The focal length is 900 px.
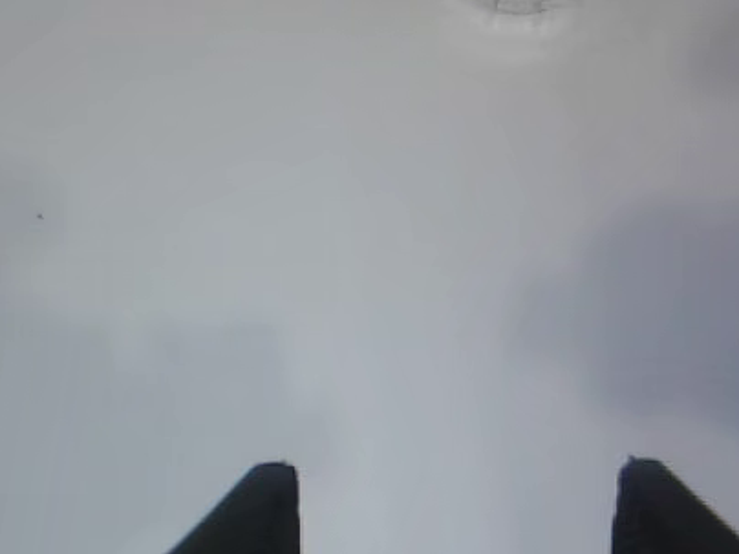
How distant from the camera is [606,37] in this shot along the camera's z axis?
0.309m

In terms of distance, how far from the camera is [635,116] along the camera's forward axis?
0.300 m

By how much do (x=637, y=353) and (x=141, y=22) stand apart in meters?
0.211

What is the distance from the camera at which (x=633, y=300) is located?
0.932ft

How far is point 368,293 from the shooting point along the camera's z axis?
0.298 meters

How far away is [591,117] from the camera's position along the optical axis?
302 millimetres

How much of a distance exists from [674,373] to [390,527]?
10.1 cm

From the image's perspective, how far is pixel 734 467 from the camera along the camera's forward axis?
267 millimetres

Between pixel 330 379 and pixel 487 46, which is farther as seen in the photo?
pixel 487 46

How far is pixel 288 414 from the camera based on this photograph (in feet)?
0.957

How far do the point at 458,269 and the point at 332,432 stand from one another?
6.7 centimetres

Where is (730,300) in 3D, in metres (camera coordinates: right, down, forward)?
(0.115, 0.008, 0.280)

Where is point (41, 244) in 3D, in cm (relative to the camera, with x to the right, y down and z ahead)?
(-11.2, -1.1, 31.9)

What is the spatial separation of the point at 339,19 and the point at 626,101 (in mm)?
106

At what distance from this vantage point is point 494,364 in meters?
0.286

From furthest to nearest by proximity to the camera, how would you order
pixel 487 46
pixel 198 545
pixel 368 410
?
1. pixel 487 46
2. pixel 368 410
3. pixel 198 545

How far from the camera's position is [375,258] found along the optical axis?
30.1 centimetres

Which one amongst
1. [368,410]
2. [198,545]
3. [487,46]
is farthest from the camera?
[487,46]

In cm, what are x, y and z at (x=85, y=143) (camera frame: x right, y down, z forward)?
(-9.9, -4.7, 32.7)

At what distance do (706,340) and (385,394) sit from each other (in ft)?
0.340

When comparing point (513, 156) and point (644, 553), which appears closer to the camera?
point (644, 553)

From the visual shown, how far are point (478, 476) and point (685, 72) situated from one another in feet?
0.502

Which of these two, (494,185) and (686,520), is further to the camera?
(494,185)
